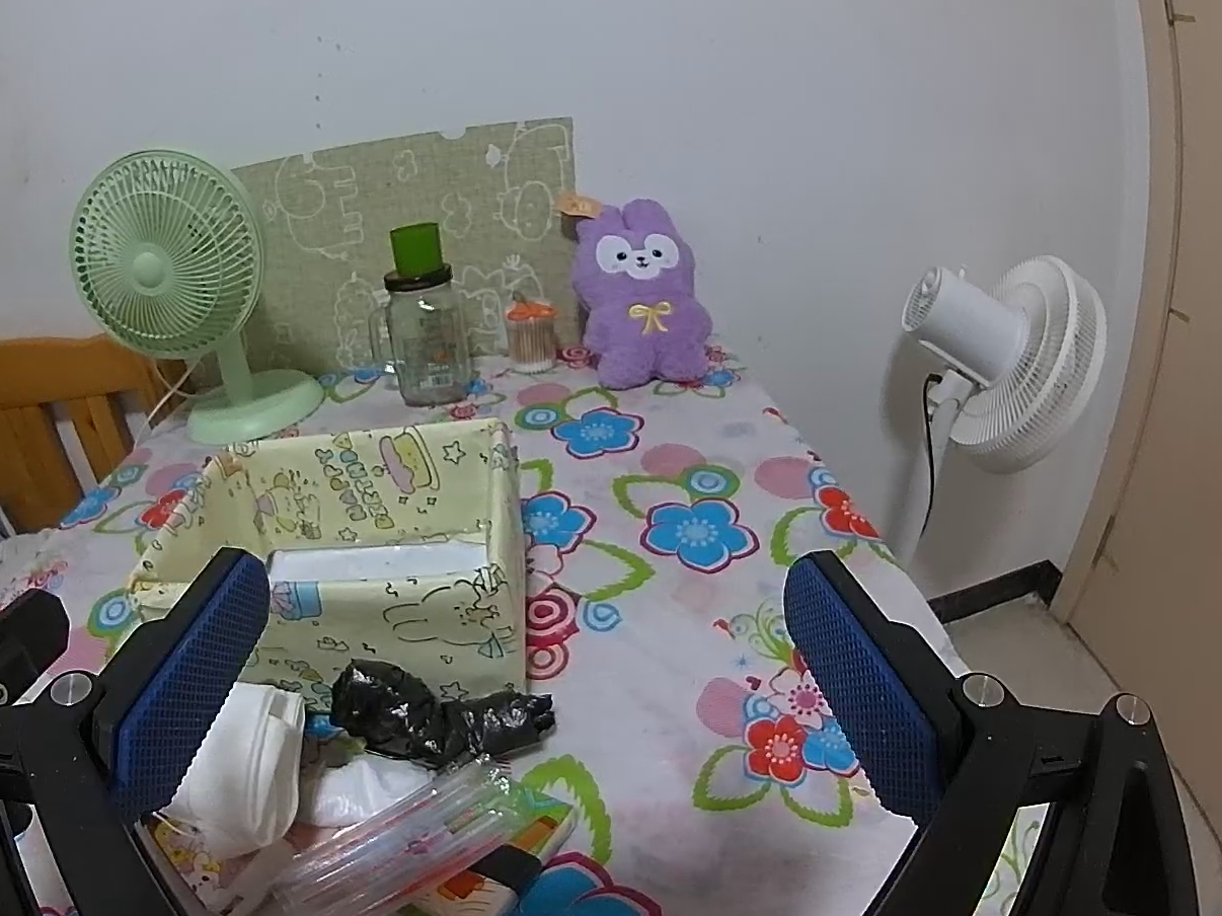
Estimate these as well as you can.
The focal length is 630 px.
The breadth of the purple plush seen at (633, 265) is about 5in.
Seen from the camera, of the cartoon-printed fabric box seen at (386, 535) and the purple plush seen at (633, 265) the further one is the purple plush.
